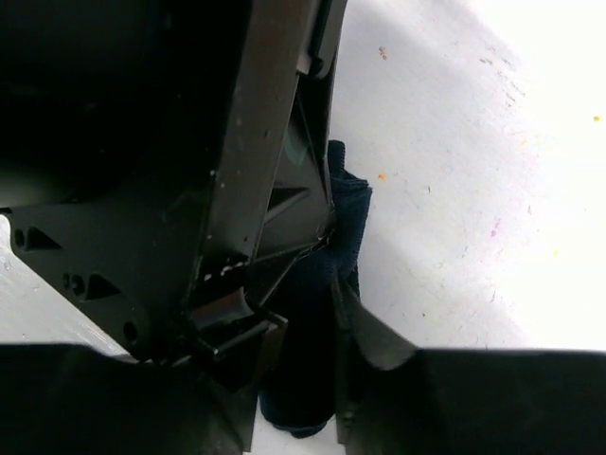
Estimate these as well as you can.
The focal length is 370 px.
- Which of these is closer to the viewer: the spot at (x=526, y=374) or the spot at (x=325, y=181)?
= spot at (x=526, y=374)
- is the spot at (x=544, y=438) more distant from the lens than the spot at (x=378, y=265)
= No.
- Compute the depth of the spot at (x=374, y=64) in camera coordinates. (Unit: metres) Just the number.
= 0.165
